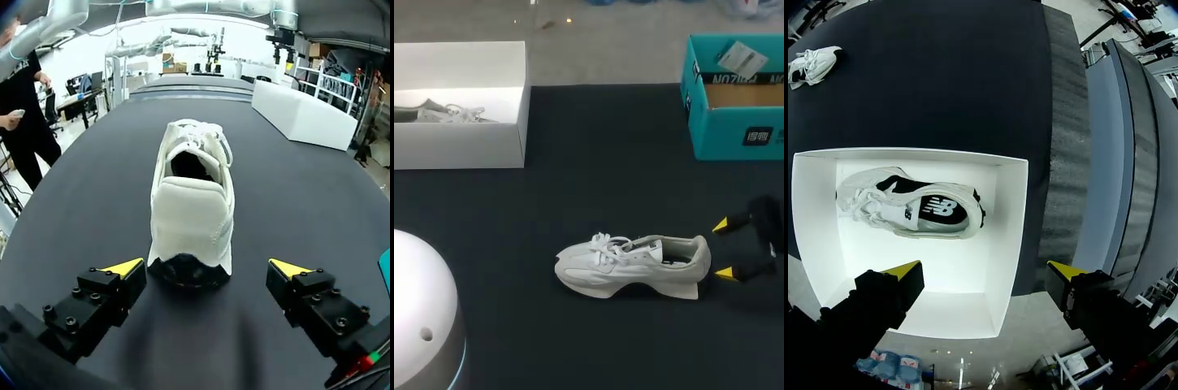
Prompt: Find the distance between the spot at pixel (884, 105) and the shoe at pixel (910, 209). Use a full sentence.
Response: distance from the spot at pixel (884, 105) to the shoe at pixel (910, 209) is roughly 242 mm

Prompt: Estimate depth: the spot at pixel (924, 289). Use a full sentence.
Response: Looking through the camera, the spot at pixel (924, 289) is about 339 mm away.

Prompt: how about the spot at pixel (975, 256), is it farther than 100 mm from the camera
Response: Yes.

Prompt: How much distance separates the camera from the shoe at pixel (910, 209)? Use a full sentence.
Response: From the look of it, the shoe at pixel (910, 209) is 234 mm from the camera.

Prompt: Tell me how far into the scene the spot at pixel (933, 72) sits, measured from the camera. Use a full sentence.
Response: Measured from the camera, the spot at pixel (933, 72) is 294 mm away.

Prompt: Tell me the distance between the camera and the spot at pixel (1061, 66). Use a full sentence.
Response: The spot at pixel (1061, 66) lies at roughly 332 mm from the camera.

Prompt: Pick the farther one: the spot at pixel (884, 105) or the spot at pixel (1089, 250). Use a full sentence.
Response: Between the spot at pixel (884, 105) and the spot at pixel (1089, 250), the one lying at greater depth is the spot at pixel (1089, 250).

